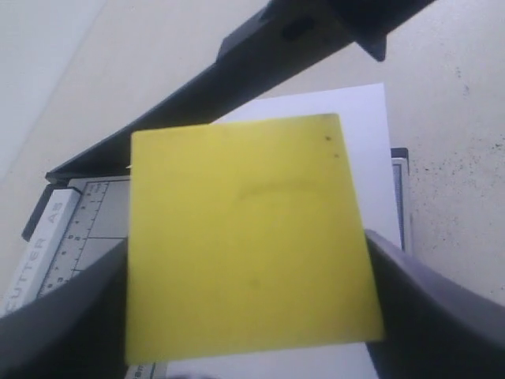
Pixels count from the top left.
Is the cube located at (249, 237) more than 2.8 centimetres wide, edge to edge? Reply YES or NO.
YES
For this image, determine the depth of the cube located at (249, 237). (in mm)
103 millimetres
